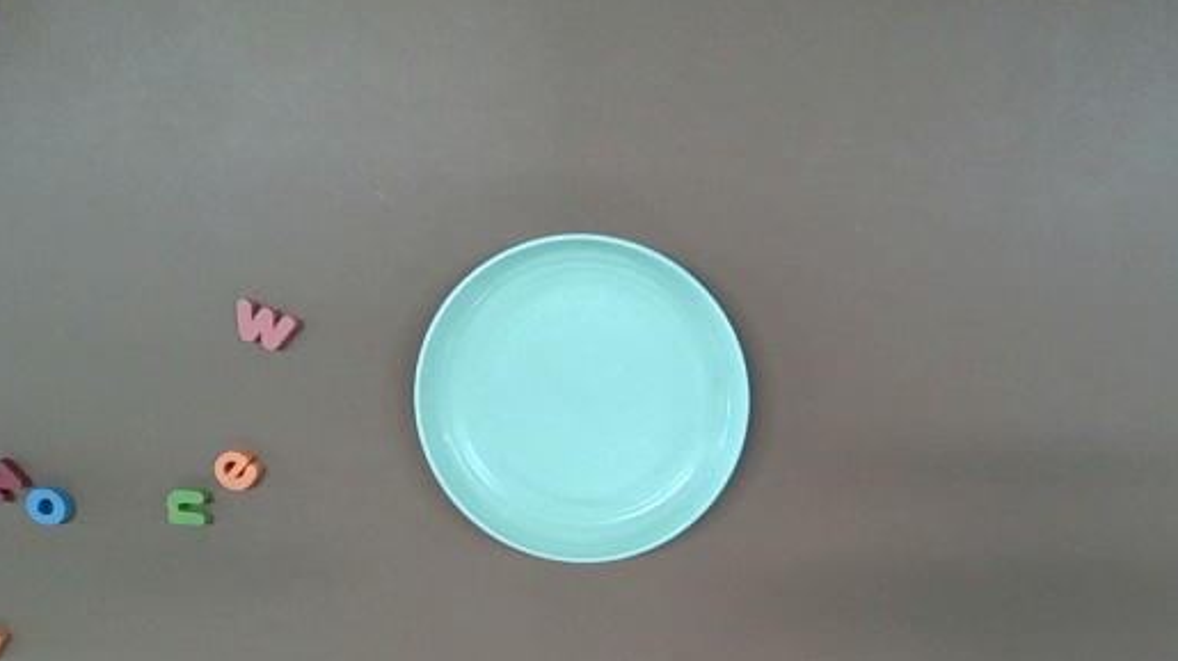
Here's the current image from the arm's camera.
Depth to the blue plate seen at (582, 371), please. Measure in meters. Around 0.541 m.
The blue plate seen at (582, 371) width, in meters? Around 0.199 m.
